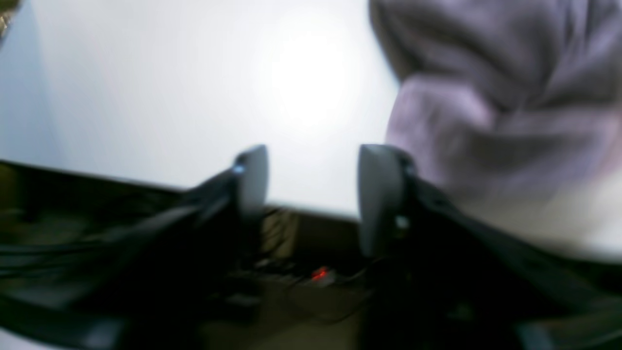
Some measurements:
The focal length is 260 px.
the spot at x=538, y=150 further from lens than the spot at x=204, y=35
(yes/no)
No.
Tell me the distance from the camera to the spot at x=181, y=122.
Approximately 20.0 cm.
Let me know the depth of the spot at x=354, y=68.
Approximately 19.5 cm.
